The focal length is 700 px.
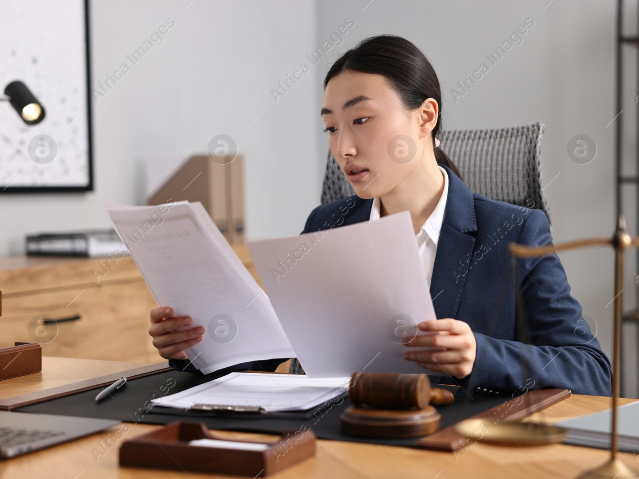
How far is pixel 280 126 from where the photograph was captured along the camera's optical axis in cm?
394

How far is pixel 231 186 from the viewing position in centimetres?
305

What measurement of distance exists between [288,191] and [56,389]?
296 centimetres

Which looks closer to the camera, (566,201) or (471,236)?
(471,236)

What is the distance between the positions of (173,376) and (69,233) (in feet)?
5.46

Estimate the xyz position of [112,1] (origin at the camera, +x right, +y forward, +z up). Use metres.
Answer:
(-0.86, 2.93, 1.00)

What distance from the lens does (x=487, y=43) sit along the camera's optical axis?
11.8ft

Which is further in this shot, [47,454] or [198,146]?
[198,146]

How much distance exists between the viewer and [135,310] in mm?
2447

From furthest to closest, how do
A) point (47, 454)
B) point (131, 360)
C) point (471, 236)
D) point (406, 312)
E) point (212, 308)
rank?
1. point (131, 360)
2. point (471, 236)
3. point (212, 308)
4. point (406, 312)
5. point (47, 454)

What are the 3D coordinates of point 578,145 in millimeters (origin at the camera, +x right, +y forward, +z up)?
(1259, 3438, 457)

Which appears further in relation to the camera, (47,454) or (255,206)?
(255,206)

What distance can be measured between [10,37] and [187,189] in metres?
0.89

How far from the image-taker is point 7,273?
2.03 m

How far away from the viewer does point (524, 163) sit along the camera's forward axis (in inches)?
63.5

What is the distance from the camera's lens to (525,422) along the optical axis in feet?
2.41

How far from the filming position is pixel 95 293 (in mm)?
2296

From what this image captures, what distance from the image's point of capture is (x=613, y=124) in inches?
134

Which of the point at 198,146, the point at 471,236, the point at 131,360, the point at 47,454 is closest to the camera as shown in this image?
the point at 47,454

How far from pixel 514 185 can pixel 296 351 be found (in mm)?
824

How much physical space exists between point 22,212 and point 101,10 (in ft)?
2.99

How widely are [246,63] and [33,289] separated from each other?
77.2 inches

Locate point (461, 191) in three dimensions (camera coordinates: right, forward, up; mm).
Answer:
(294, 1455, 98)
